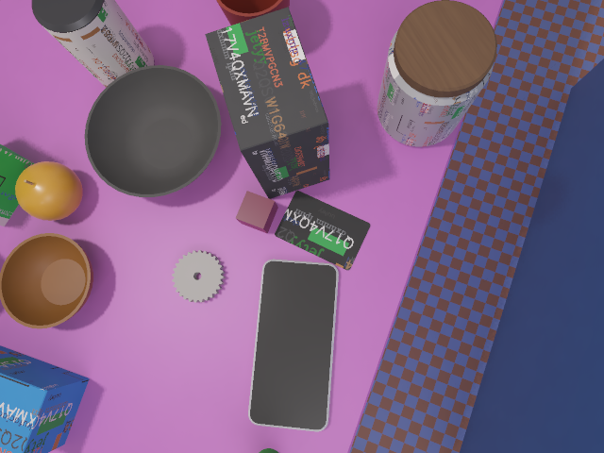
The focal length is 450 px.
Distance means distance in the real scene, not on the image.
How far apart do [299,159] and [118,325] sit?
25.6 centimetres

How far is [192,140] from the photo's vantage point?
0.489m

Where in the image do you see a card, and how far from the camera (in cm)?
(323, 229), 46.5 cm

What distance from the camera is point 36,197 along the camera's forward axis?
1.429ft

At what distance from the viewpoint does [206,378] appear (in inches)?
17.62

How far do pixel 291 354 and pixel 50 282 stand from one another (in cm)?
26.3

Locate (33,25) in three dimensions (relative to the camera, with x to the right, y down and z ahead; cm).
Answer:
(-31.6, -23.6, 53.1)

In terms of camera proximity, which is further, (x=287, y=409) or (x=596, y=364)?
(x=596, y=364)

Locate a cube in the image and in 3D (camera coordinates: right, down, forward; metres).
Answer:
(257,211), at (-0.044, -0.014, 0.443)

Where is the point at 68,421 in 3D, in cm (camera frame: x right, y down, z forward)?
(-22.7, 18.9, 43.8)

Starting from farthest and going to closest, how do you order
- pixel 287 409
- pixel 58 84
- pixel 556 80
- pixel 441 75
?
pixel 556 80
pixel 58 84
pixel 287 409
pixel 441 75

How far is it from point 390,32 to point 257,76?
23.4 centimetres

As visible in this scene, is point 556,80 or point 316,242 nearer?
point 316,242

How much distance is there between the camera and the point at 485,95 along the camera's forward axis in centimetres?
128.5

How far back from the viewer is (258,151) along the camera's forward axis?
0.339 meters

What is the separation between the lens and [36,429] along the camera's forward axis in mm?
388

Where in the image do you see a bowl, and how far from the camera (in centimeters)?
[45,280], 47.2 centimeters

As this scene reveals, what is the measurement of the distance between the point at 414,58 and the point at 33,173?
0.370 m

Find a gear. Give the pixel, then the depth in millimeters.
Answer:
(208,276), 455 millimeters

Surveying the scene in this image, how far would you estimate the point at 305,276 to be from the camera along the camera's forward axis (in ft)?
1.478

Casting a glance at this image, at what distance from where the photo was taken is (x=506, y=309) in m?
1.161
